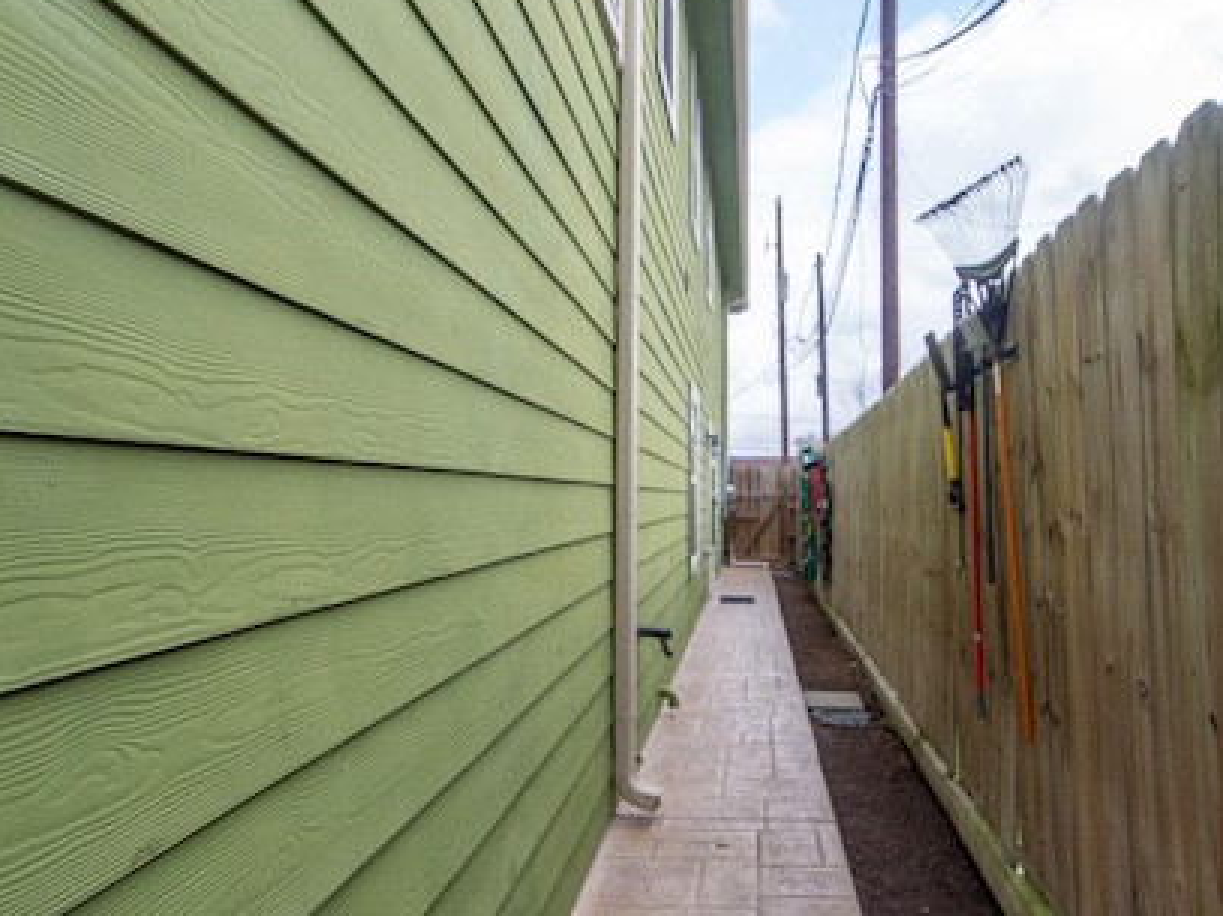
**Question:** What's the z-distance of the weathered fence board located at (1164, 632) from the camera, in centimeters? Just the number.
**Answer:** 209.6

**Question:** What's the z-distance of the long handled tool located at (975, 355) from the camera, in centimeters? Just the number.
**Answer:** 313.9

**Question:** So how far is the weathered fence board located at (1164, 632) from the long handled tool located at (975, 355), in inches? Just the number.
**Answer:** 48.8

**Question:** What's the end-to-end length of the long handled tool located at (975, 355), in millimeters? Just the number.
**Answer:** 1609

